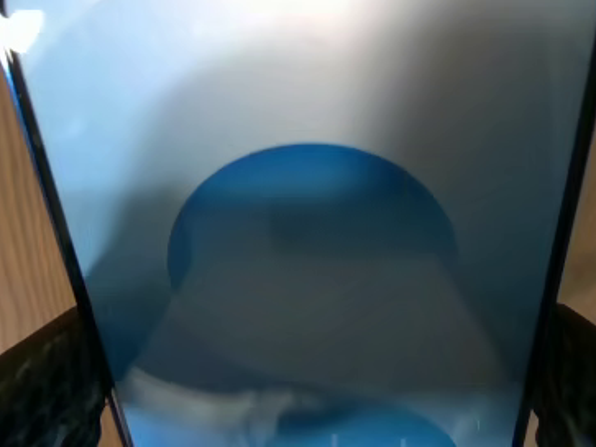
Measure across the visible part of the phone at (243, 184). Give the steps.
Real size ≈ 7.9 cm
Edges: (43, 190), (582, 176)
Apparent size = √((582 - 43)² + (190 - 176)²) = 539 px
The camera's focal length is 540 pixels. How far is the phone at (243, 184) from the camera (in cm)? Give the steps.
Depth = focal length × real size / apparent size = 540 × 7.9 / 539 = 7.9 cm
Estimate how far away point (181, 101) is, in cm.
7.4
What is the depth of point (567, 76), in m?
0.072
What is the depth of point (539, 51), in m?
0.071
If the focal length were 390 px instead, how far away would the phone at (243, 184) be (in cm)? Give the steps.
Depth = focal length × real size / apparent size = 390 × 7.9 / 539 = 5.7 cm
